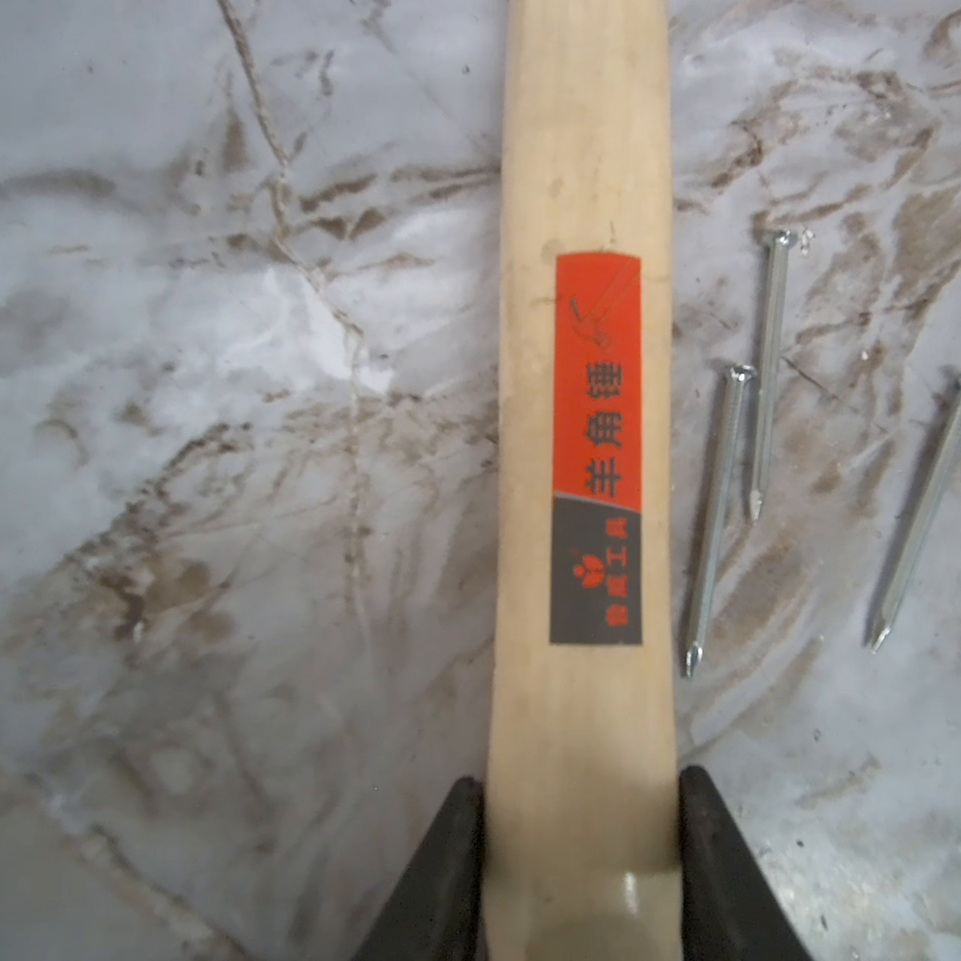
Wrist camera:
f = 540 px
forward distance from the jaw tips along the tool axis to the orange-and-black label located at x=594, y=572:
9 mm.
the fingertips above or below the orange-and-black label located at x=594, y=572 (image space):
Below.
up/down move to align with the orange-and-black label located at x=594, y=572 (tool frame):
Up: 40 mm.
